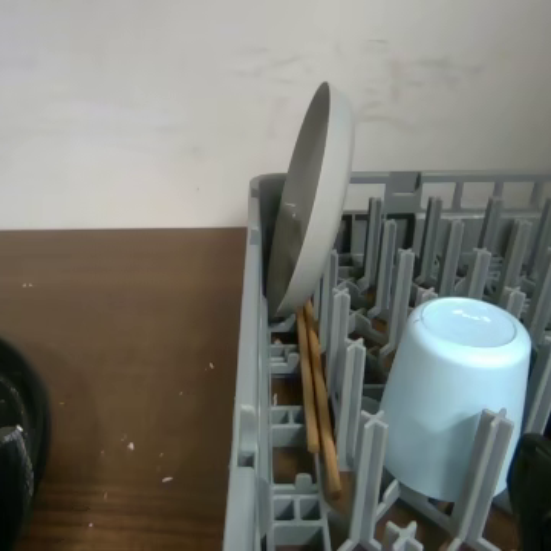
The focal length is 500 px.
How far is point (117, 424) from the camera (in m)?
0.336
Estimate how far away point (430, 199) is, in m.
0.458
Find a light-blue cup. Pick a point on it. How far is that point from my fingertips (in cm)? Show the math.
Where the fingertips would meet: pixel (260, 456), depth ≈ 9.5 cm
Light-blue cup: pixel (458, 375), depth ≈ 22.3 cm
Ahead = object depth - fingertip depth = 22.3 - 9.5 = 12.8 cm
Right of the fingertips ≈ 8.9 cm
Down from the fingertips ≈ 1.1 cm
Total distance = sqrt(ahead^2 + right^2 + down^2) = sqrt(12.8^2 + 8.9^2 + 1.1^2) = 15.6 cm
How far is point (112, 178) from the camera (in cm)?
60.6
